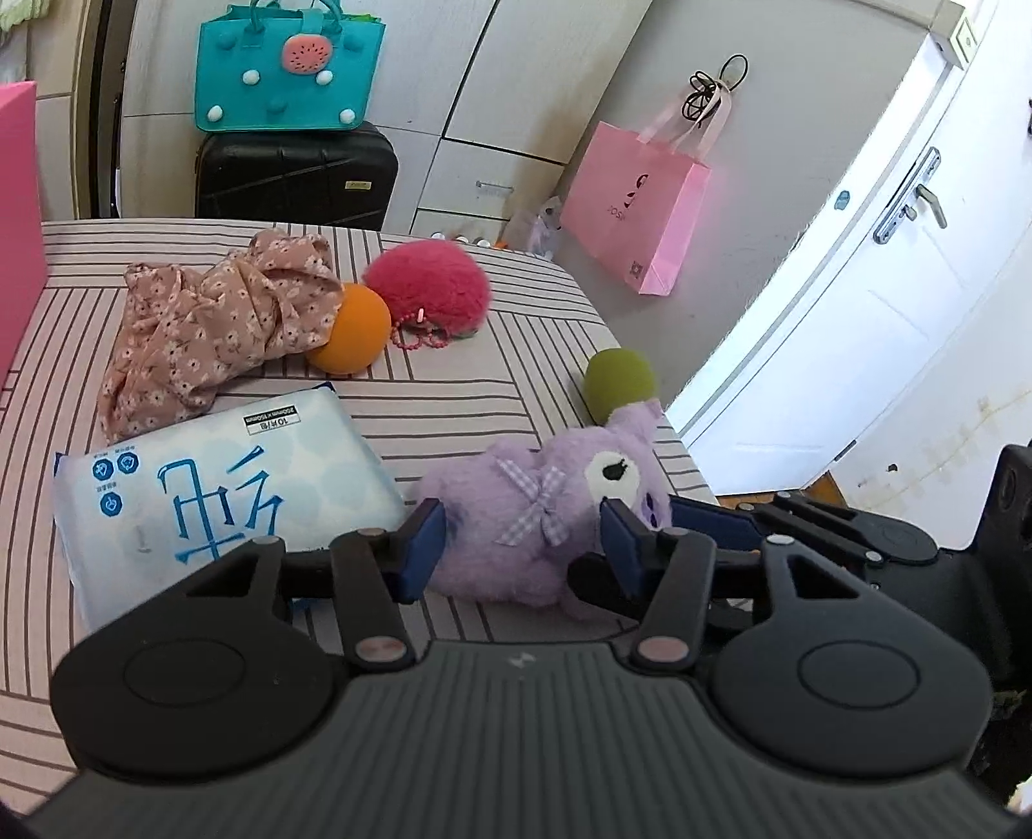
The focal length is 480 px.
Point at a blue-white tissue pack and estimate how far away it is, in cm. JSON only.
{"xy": [145, 511], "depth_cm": 11.5}
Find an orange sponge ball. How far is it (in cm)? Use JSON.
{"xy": [360, 333], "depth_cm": 19.2}
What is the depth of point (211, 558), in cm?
12.0
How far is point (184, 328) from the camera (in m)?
0.137
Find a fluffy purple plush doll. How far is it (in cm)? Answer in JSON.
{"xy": [521, 511], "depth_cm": 15.7}
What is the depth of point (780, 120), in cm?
62.1
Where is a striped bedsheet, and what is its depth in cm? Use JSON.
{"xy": [424, 406], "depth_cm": 21.9}
